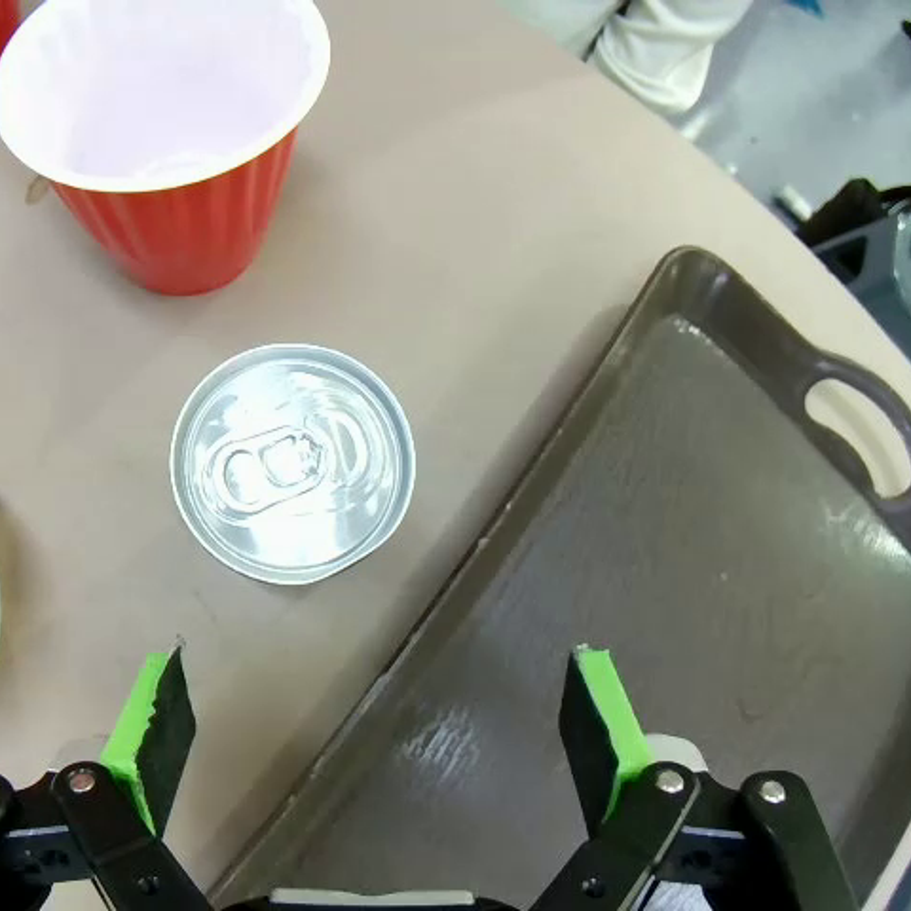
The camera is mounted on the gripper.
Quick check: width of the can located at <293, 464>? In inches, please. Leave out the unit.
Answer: 2.0
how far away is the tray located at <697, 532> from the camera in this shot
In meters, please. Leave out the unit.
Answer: 0.265
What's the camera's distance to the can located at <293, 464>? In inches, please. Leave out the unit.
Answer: 5.4
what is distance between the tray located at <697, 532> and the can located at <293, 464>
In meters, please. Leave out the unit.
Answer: 0.202
